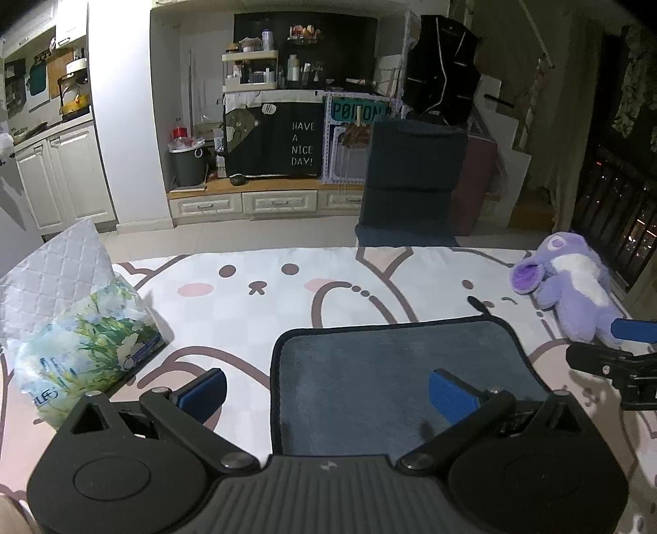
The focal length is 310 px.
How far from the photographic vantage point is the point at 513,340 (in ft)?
1.09

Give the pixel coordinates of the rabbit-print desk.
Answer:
(288, 300)

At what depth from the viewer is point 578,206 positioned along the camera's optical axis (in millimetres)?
2109

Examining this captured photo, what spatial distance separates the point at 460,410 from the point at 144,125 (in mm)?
2022

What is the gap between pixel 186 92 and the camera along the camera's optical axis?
5.274ft

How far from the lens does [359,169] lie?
1.84 meters

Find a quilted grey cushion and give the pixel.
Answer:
(58, 275)

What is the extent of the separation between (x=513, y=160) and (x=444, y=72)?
0.92 m

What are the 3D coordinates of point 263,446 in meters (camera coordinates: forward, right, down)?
(0.246, -0.056, 0.130)

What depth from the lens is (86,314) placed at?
22.8 centimetres

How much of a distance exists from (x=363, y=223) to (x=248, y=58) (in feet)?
4.14

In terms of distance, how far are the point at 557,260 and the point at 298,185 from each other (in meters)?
1.71

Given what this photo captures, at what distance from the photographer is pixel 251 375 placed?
0.30 m

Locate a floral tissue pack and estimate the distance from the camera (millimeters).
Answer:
(86, 341), 220 millimeters

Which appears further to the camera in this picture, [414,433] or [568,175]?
[568,175]

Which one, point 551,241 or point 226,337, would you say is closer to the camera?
point 226,337

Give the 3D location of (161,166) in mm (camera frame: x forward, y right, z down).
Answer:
(1587, -1035, -838)

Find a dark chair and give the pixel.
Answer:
(415, 177)

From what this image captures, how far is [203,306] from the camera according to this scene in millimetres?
362

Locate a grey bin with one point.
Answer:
(189, 162)

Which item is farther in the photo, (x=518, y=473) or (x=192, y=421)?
(x=192, y=421)

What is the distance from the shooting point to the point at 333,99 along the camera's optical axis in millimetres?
1519
